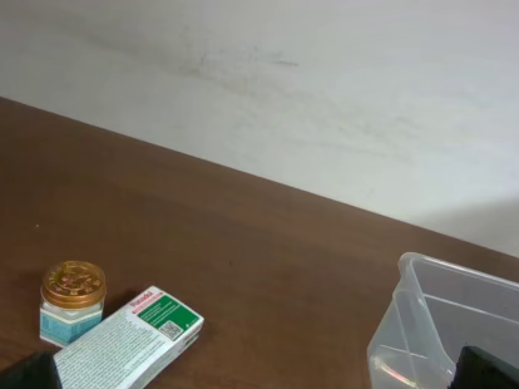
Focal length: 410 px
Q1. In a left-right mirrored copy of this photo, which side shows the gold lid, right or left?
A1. Right.

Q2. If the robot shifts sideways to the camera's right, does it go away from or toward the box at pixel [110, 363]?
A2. Away from.

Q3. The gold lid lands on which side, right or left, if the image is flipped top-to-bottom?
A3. Left.

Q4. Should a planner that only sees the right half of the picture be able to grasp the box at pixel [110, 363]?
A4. No.

